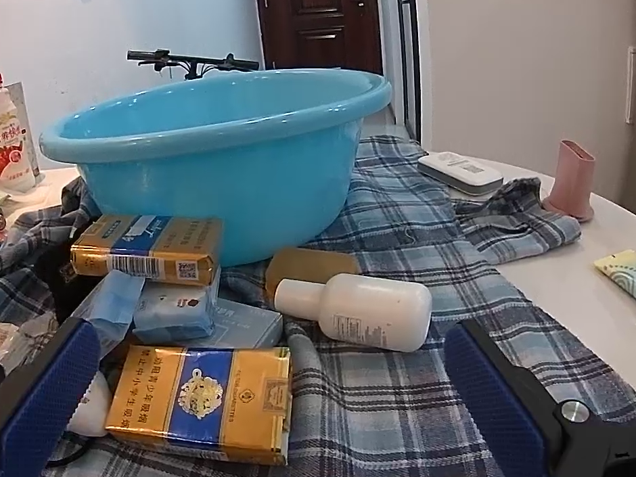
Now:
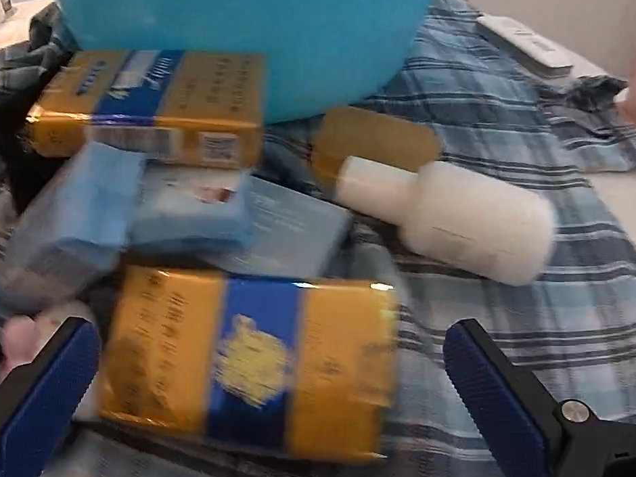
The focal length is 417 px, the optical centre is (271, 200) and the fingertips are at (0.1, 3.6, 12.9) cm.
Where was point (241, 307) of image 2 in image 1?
[198, 365]
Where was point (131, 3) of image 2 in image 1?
[136, 186]
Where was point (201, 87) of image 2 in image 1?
[178, 236]
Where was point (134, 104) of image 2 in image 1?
[137, 244]
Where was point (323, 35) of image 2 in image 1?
[262, 199]
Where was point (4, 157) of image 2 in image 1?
[49, 287]
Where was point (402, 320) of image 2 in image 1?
[313, 377]
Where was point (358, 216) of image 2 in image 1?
[290, 318]
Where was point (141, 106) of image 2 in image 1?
[141, 245]
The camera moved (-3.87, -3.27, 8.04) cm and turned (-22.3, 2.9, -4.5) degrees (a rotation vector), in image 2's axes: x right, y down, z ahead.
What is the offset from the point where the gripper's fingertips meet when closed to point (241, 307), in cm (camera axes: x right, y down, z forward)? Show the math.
In image 1: (198, 365)
Lens distortion: too large to triangulate
Depth ≈ 12.1 cm
Right of the camera = (x - centre x) * depth / focal length = (241 - 271) * 12.1 / 417 = -0.9 cm
Down from the camera = (y - centre y) * depth / focal length = (307 - 200) * 12.1 / 417 = 3.1 cm
Offset = (right, down, depth) - fingertips = (-0.9, 3.1, 12.1) - (0.1, 3.6, 12.9) = (-1.0, -0.5, -0.8) cm
Between the fingers? yes
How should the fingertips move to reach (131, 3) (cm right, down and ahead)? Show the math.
In image 1: (136, 186)
Lens distortion: too large to triangulate
Depth ≈ 14.6 cm
Right of the camera ≈ -5.6 cm
Down from the camera ≈ -7.9 cm
Offset = (right, down, depth) - fingertips = (-5.6, -7.9, 14.6) - (0.1, 3.6, 12.9) = (-5.7, -11.5, 1.7) cm
Between the fingers? no
